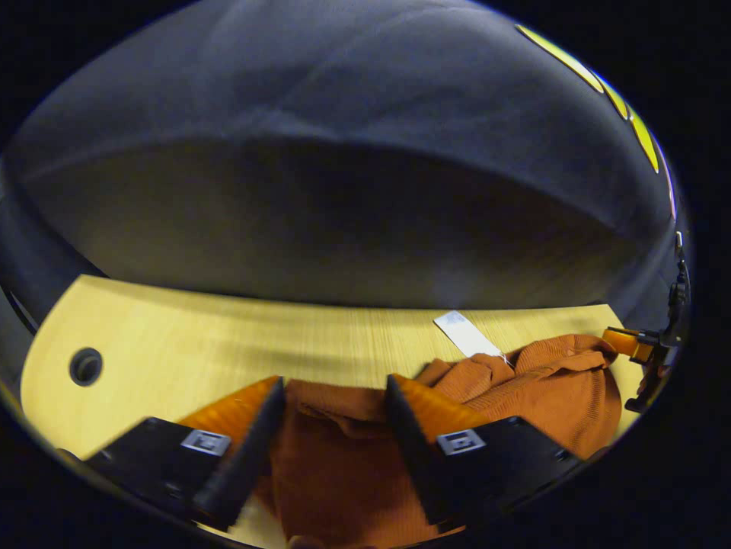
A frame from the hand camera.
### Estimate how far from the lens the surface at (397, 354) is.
Approximately 22.8 cm.

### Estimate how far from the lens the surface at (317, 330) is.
Approximately 23.2 cm.

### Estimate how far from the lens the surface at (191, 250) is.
Approximately 15.8 cm.

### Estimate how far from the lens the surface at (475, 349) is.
Approximately 24.7 cm.

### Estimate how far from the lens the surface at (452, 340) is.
Approximately 25.3 cm.

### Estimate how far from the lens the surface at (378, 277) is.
Approximately 20.9 cm.

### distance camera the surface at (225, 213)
Estimated at 13.5 cm.

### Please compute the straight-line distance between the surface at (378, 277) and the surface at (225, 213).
The distance is about 13.4 cm.

